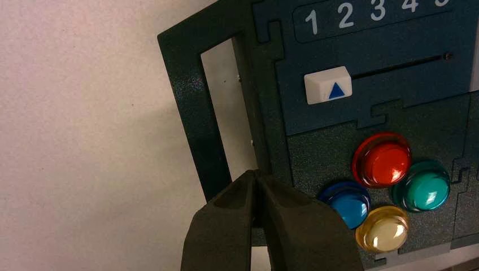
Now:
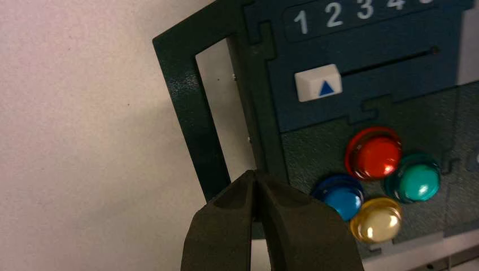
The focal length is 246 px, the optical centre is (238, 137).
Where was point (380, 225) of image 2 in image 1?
[386, 234]
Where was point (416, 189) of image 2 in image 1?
[424, 197]
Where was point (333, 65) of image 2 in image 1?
[343, 67]
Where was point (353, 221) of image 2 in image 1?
[358, 229]
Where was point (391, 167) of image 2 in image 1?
[399, 175]
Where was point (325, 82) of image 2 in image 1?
[334, 85]
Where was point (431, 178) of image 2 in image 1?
[440, 186]
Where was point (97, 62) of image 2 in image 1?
[101, 61]
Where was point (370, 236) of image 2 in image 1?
[375, 245]
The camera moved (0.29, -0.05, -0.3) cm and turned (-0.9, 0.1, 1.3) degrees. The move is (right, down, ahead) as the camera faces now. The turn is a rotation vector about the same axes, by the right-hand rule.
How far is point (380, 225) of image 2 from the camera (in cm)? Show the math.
Match in image 1: (386, 234)
Lens distortion: small
Without the rotation = (386, 234) rotated by (0.9, -0.1, -1.3) degrees = (387, 226)
Shift in x = 387 - 380 = 7 px, too small to triangulate
Depth by eye ≈ 14.6 cm
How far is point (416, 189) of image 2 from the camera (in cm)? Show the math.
Match in image 1: (424, 197)
Lens distortion: small
Without the rotation = (424, 197) rotated by (0.9, -0.1, -1.3) degrees = (424, 189)
Shift in x = 424 - 416 = 8 px, too small to triangulate
Depth by eye ≈ 13.7 cm
